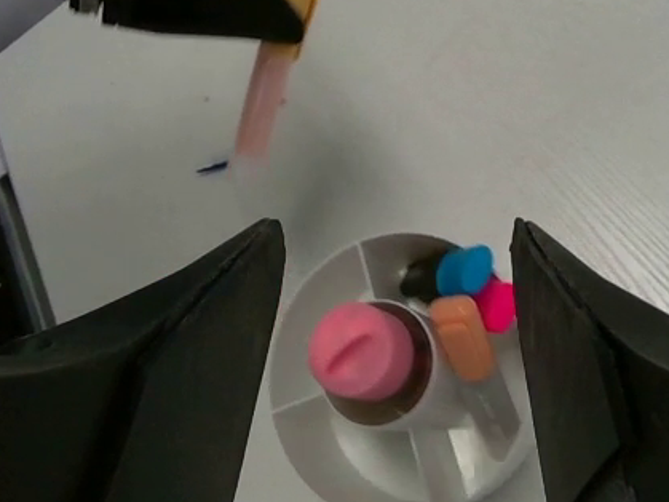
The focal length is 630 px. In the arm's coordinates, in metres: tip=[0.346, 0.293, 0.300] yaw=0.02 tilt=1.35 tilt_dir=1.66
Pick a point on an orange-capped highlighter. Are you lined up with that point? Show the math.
Orange-capped highlighter: at (457, 318)
Where the gripper would land if lowered vertically: (546, 377)
Offset right in the picture ≈ -0.025 m
Offset up in the picture ≈ 0.012 m
Picture right, in the arm's axes = (cos(yaw), sin(yaw)) = (cos(0.02), sin(0.02)) = (1.000, 0.020)
Picture up, in the arm's axes = (-sin(yaw), cos(yaw)) = (-0.020, 1.000)
Move = offset right * picture right + offset up * picture up = -0.025 * (1.000, 0.020) + 0.012 * (-0.020, 1.000) = (-0.025, 0.011) m
Target = tip + move = (0.346, 0.293) + (-0.025, 0.011) = (0.321, 0.304) m
Distance to move = sqrt((-0.025)^2 + 0.011^2) = 0.027 m
Lined up (within 0.02 m)? 0.027 >= 0.02, so no
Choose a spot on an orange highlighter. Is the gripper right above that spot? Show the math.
Orange highlighter: at (275, 58)
Where the gripper would land if lowered vertically: (546, 377)
Offset right in the picture ≈ -0.096 m
Offset up in the picture ≈ 0.128 m
Picture right, in the arm's axes = (cos(yaw), sin(yaw)) = (cos(0.02), sin(0.02)) = (1.000, 0.020)
Picture up, in the arm's axes = (-sin(yaw), cos(yaw)) = (-0.020, 1.000)
Move = offset right * picture right + offset up * picture up = -0.096 * (1.000, 0.020) + 0.128 * (-0.020, 1.000) = (-0.099, 0.126) m
Target = tip + move = (0.346, 0.293) + (-0.099, 0.126) = (0.247, 0.419) m
Distance to move = sqrt((-0.099)^2 + 0.126^2) = 0.160 m
Lined up (within 0.02 m)? 0.160 >= 0.02, so no
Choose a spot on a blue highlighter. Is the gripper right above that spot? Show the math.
Blue highlighter: at (467, 267)
Where the gripper would land if lowered vertically: (546, 377)
Offset right in the picture ≈ -0.021 m
Offset up in the picture ≈ 0.039 m
Picture right, in the arm's axes = (cos(yaw), sin(yaw)) = (cos(0.02), sin(0.02)) = (1.000, 0.020)
Picture up, in the arm's axes = (-sin(yaw), cos(yaw)) = (-0.020, 1.000)
Move = offset right * picture right + offset up * picture up = -0.021 * (1.000, 0.020) + 0.039 * (-0.020, 1.000) = (-0.022, 0.039) m
Target = tip + move = (0.346, 0.293) + (-0.022, 0.039) = (0.324, 0.332) m
Distance to move = sqrt((-0.022)^2 + 0.039^2) = 0.045 m
Lined up (within 0.02 m)? 0.045 >= 0.02, so no
